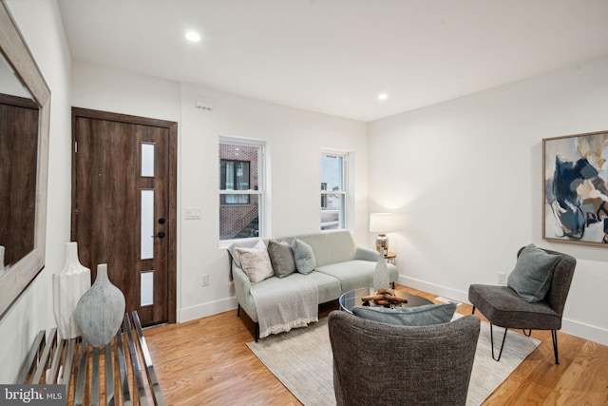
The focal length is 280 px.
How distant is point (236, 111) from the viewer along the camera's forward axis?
11.3ft

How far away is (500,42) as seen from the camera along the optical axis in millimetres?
2303

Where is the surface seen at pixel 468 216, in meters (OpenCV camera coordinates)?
(2.11, 0.17, 3.56)

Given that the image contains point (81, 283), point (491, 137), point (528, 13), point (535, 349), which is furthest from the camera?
point (491, 137)

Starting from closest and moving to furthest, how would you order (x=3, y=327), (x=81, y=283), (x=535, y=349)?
1. (x=3, y=327)
2. (x=81, y=283)
3. (x=535, y=349)

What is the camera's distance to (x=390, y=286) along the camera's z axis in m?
3.99

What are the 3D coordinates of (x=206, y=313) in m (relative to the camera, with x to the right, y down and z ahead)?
(-1.12, 1.27, 3.21)

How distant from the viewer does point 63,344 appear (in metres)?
1.28

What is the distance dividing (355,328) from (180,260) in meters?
2.49

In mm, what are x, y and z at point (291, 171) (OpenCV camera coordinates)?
(-180, -441, 3920)

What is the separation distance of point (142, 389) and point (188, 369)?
1.41m

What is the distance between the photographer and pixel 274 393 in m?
1.97

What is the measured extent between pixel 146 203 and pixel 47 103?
1.63 metres

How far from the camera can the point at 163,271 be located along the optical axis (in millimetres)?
3020

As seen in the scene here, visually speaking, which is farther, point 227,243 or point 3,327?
point 227,243

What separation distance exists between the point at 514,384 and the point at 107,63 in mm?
4379

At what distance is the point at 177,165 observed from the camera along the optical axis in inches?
120

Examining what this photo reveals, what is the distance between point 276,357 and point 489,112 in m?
3.57

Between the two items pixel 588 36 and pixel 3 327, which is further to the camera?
pixel 588 36

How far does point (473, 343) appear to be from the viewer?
46.1 inches

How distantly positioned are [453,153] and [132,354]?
3.93 metres

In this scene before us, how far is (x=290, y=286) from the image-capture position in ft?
9.35
